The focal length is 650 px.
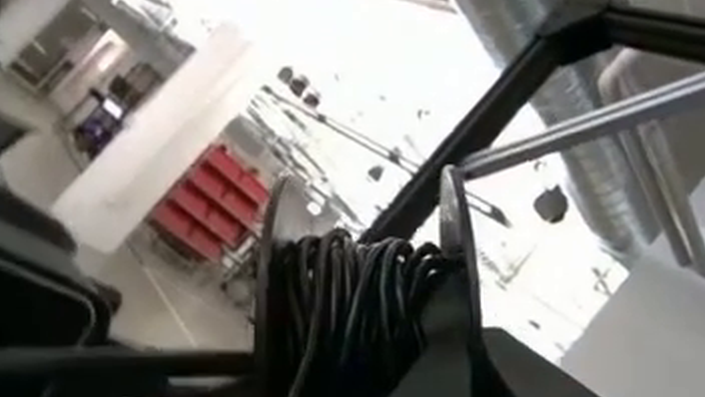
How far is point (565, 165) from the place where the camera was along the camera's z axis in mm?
3519

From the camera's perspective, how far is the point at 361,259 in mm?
118

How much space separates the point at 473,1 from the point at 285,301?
2.951 meters

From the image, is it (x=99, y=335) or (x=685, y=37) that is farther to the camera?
(x=685, y=37)

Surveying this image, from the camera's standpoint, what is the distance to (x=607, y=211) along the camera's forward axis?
3610 mm

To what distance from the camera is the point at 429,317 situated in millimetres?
110

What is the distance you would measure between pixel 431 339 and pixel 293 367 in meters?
0.028

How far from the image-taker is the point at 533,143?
625 mm

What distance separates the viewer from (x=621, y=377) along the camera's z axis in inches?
123.99

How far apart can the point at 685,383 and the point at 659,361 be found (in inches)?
6.74

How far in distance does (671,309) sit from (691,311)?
0.325 feet

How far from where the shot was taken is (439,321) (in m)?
0.107

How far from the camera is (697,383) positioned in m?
2.896

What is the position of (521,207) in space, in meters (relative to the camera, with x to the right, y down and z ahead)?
(1.178, 0.063, 4.432)

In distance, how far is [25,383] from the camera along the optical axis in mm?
160

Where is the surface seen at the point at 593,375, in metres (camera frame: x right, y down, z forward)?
(1.265, 0.927, 3.252)

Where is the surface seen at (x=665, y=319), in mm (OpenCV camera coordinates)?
(1613, 621, 3177)

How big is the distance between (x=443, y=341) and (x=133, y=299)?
541.0 cm
